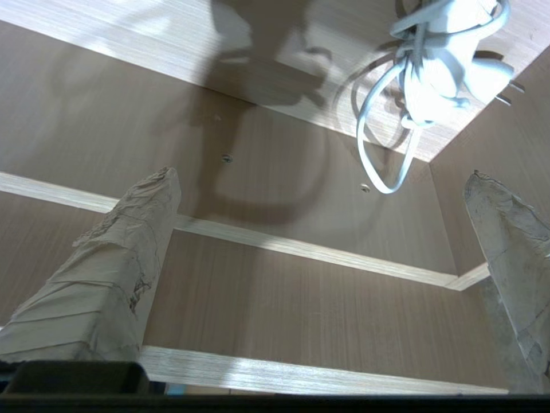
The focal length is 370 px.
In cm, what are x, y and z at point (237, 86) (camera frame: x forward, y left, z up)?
(28.0, 2.8, 9.1)

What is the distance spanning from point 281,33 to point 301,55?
0.021 meters

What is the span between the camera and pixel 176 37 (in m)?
0.251

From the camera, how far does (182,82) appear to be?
27.6cm

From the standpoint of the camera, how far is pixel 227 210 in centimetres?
24.0

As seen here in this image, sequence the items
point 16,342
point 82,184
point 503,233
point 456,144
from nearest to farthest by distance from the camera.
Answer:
point 16,342
point 503,233
point 82,184
point 456,144

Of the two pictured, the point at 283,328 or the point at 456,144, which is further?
the point at 456,144

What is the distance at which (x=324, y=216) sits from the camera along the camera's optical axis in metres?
0.262

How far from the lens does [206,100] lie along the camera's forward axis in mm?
277

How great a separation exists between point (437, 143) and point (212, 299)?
0.755 ft

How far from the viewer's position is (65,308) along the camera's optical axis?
7.3 centimetres

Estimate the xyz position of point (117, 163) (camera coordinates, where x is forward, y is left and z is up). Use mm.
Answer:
(227, 95, 26)

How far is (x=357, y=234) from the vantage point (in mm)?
264

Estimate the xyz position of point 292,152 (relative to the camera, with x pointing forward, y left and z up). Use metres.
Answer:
(0.282, -0.013, 0.041)

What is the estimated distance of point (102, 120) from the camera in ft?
0.776

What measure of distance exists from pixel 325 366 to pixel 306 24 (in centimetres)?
21.5

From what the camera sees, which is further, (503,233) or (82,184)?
(82,184)

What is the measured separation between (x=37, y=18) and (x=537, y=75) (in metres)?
0.333

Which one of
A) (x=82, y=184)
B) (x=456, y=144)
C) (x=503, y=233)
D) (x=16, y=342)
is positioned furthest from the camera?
(x=456, y=144)

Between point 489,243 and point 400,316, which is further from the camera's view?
point 400,316

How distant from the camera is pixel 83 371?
0.061 m

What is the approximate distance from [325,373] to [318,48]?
0.691 ft

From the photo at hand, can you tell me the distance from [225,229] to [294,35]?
137mm
